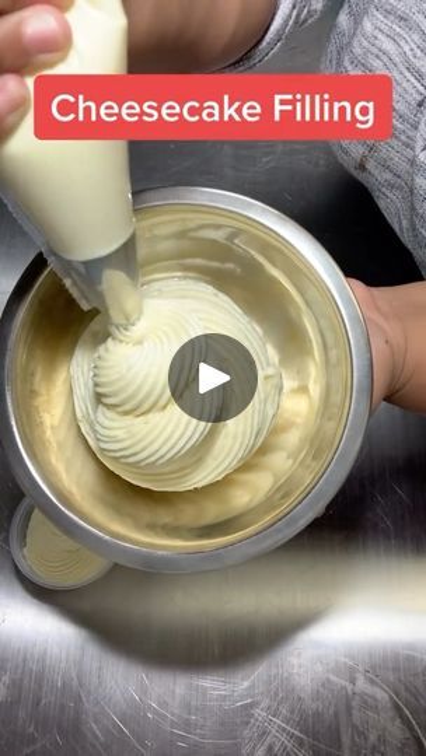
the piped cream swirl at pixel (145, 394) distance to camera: 615 millimetres
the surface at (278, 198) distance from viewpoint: 919 millimetres
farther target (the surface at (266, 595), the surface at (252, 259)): the surface at (266, 595)
